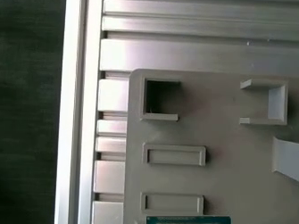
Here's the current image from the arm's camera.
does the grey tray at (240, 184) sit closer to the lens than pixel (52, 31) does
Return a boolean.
true
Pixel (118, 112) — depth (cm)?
That's 35.3 cm.
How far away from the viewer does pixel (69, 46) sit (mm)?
Somewhere near 352 mm.
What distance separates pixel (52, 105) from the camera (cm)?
Looks like 123.3 cm.
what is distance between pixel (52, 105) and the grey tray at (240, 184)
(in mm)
Roughly 994 mm.
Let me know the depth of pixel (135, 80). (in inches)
It's 13.5 in away.
